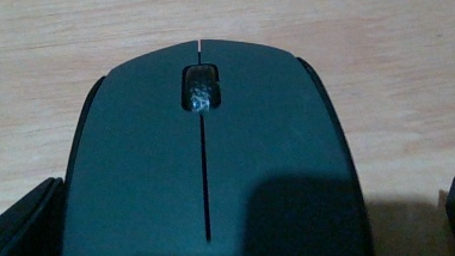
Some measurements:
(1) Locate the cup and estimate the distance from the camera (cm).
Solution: I don't see the cup anywhere in the frame.
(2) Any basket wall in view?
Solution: no
(3) Where in the image do you see the mouse, and how far from the camera (in cm)?
Solution: 216,213, 8.2cm
